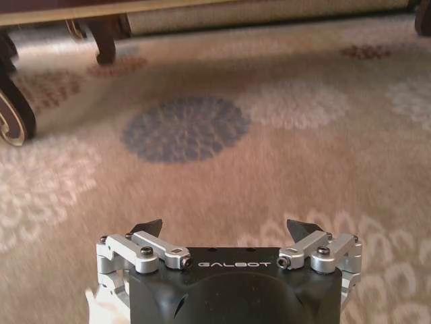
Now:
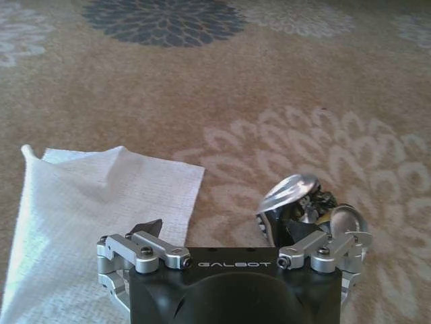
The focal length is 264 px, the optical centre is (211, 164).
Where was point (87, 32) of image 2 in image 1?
[125, 158]
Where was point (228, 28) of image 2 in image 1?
[236, 132]
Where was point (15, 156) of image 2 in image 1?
[81, 291]
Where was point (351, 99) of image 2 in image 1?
[344, 196]
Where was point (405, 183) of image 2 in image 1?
[391, 289]
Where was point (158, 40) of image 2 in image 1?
[179, 157]
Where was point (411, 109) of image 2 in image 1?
[401, 199]
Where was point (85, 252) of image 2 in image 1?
out of view
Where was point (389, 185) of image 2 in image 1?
[375, 292]
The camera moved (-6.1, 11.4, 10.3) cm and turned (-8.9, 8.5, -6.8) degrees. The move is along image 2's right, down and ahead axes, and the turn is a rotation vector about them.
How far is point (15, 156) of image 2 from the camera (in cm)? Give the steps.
Same point in image 1: (81, 291)
Lens distortion: small
Corrected for the turn = (81, 291) rotated by (8.9, -8.5, 6.8) degrees = (25, 234)
Parallax in y = 234 - 156 = 78 px
Pixels from centre = 234 - 164 = 70 px
Depth = (focal length * move down - pixels from centre * move ahead) / parallax = (264 * 11.4 - 70 * 10.3) / 78 = (3009.6 - 721) / 78 = 2288.6 / 78 = 29.3 cm
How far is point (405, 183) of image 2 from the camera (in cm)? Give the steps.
Same point in image 1: (391, 289)
Lens distortion: small
Corrected for the turn = (391, 289) rotated by (8.9, -8.5, 6.8) degrees = (319, 250)
Parallax in x = 319 - 405 = -86 px
Pixels from centre = 319 - 211 = 108 px
Depth = (focal length * move right - pixels from centre * move ahead) / parallax = (264 * (-6.1) - 108 * 10.3) / (-86) = (-1610.4 - 1112.4) / (-86) = -2722.8 / (-86) = 31.7 cm
